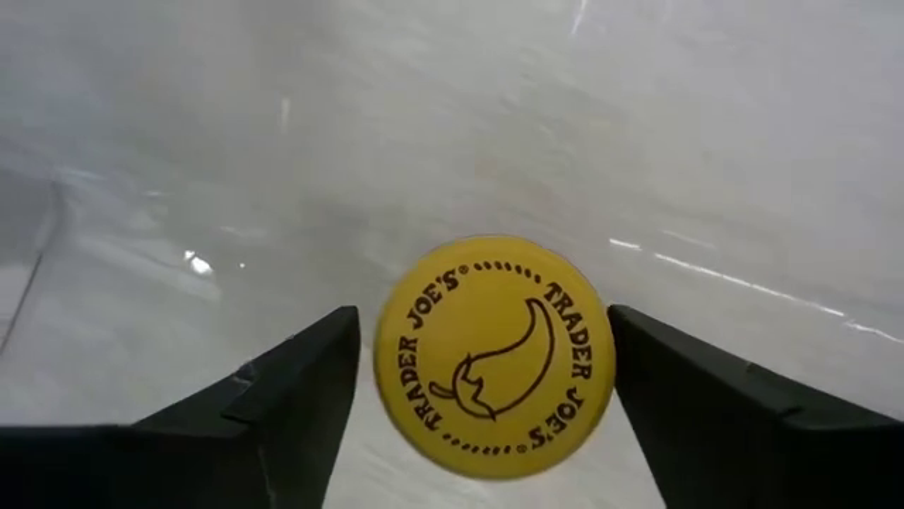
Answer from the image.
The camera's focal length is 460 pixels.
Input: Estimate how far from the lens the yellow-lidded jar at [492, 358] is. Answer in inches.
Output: 3.6 inches.
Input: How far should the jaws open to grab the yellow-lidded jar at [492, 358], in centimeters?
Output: 4.9 centimeters.
